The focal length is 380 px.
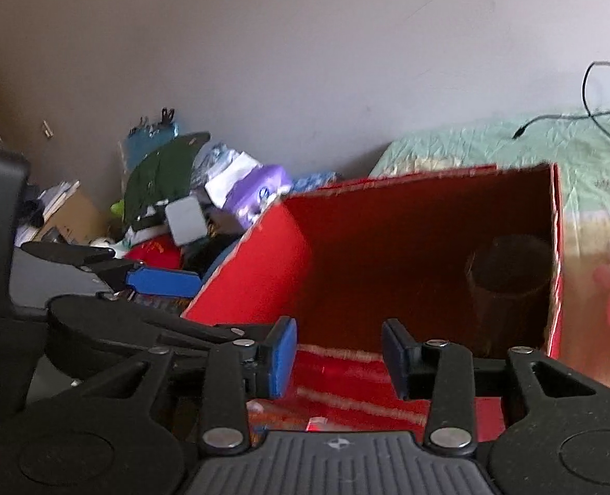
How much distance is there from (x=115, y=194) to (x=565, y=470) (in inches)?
65.53

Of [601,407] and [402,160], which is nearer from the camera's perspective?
[601,407]

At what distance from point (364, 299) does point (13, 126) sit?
7.387 ft

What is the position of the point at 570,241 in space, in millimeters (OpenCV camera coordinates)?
(282, -4, 345)

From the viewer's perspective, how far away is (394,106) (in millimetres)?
704

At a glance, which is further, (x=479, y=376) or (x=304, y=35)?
(x=304, y=35)

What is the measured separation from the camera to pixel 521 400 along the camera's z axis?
6.4 cm

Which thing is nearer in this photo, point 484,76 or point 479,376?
point 479,376

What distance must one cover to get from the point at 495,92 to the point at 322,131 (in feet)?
1.241

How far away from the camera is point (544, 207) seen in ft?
0.912

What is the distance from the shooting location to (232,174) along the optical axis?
30.43 inches

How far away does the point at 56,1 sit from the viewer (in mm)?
904

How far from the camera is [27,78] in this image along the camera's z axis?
128.4 cm

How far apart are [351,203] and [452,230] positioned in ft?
0.336

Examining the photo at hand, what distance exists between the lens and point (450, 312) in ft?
1.176

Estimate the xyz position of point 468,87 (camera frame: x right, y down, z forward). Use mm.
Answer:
(286, -285, 604)

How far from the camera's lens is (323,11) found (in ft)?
2.072
